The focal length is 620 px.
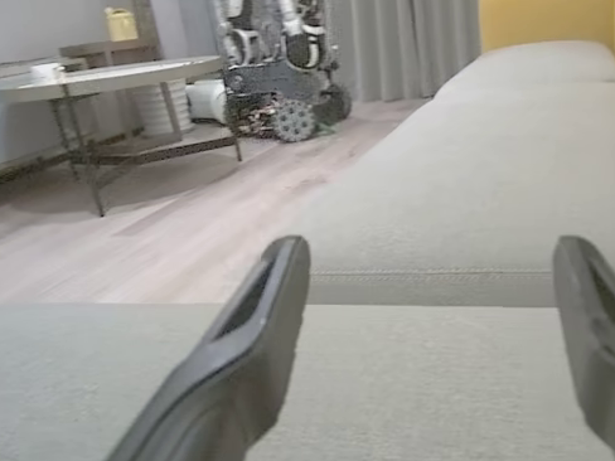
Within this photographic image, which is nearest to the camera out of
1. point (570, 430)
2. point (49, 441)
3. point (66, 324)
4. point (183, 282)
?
point (570, 430)

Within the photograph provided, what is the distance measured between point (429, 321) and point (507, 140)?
0.58m

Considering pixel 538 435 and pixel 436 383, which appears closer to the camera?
pixel 538 435

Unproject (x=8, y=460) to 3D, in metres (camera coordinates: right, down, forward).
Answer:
(-0.164, 0.128, 0.384)

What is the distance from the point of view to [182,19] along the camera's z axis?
413.2 centimetres

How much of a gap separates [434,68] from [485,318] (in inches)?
132.59

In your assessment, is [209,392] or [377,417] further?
[377,417]

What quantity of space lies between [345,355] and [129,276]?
4.434ft

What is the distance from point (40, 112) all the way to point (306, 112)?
109.1 centimetres

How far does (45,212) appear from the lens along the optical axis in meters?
2.41

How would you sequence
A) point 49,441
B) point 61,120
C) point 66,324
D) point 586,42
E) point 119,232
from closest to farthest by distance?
point 49,441 < point 66,324 < point 119,232 < point 586,42 < point 61,120

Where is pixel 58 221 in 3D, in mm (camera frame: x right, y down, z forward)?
(-823, -34, 2281)

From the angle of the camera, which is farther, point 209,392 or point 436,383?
point 436,383

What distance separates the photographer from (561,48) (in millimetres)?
2203

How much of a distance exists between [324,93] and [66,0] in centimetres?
135.8

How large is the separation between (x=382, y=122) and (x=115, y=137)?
1412 mm

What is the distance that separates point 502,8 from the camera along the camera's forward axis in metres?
2.61

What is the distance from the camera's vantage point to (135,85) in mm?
2221

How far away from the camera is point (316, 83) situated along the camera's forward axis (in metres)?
3.11

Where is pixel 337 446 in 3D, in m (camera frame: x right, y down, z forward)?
(0.016, 0.112, 0.329)

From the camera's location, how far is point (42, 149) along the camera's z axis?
2.74 metres

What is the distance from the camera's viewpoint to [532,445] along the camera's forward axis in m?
0.30

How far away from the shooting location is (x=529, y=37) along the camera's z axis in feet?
8.44
